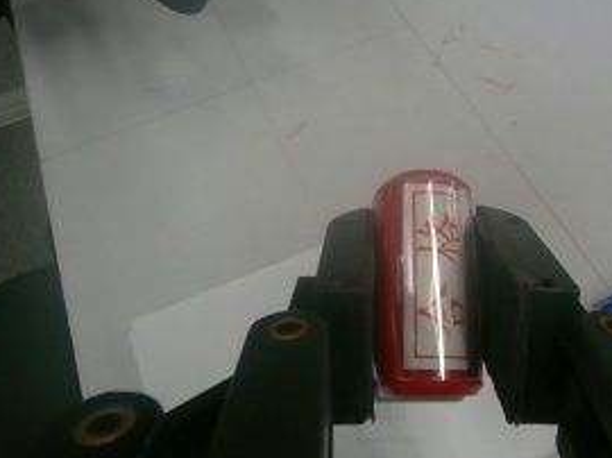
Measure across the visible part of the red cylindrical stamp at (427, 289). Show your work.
Actual size ≈ 4.3 cm
Opposite edges: (427, 171), (427, 397)
Apparent size = 397 - 171 = 226 px
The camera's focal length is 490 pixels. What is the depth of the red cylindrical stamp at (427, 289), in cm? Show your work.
Distance = focal length × actual size / apparent size = 490 × 4.3 / 226 = 9.3 cm
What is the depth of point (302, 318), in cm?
7.3
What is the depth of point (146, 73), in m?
0.257
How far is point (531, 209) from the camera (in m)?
0.212
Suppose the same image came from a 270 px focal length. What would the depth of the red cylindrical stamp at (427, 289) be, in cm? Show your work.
Distance = focal length × actual size / apparent size = 270 × 4.3 / 226 = 5.1 cm
